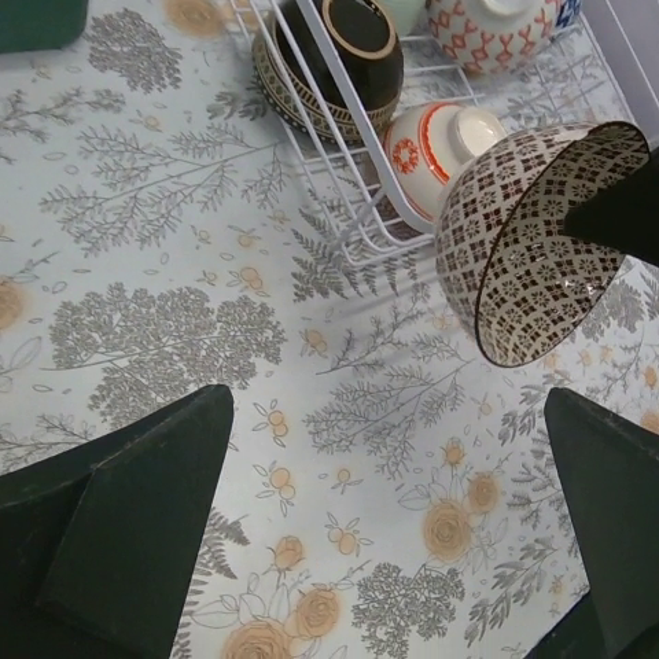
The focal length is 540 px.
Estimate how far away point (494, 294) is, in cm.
27.9
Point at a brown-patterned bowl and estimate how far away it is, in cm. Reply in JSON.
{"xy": [521, 282], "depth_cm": 28.5}
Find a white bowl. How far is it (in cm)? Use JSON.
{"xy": [435, 137], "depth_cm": 38.0}
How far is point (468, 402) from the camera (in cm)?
41.6
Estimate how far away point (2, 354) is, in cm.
27.5
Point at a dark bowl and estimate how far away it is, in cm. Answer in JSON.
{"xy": [359, 26], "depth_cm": 35.0}
